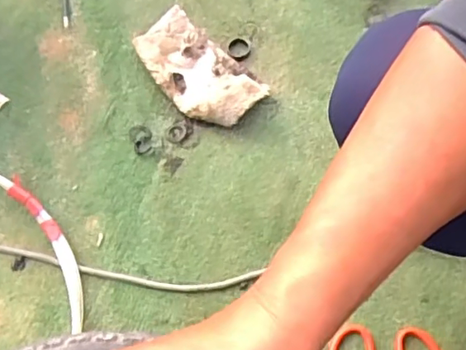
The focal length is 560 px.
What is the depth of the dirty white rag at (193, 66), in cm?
71.6
